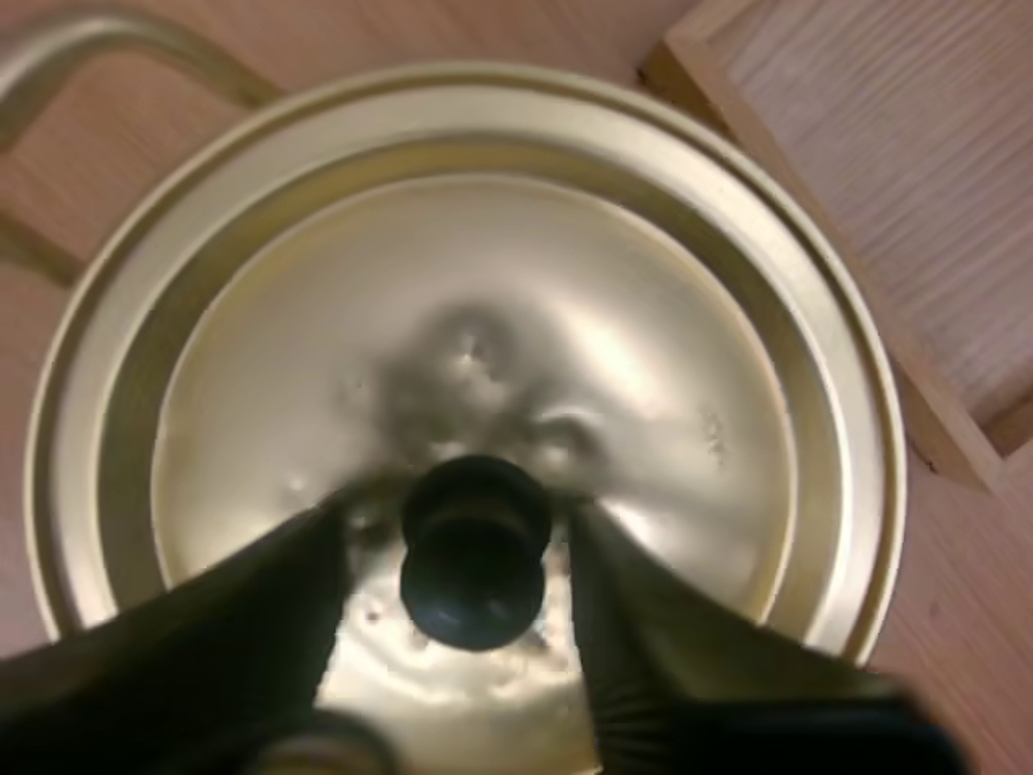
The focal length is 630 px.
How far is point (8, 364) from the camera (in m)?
0.184
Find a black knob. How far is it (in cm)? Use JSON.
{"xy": [449, 580], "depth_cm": 9.9}
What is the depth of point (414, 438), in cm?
12.4
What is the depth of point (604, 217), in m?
0.119
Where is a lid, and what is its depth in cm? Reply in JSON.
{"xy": [422, 267], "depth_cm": 11.9}
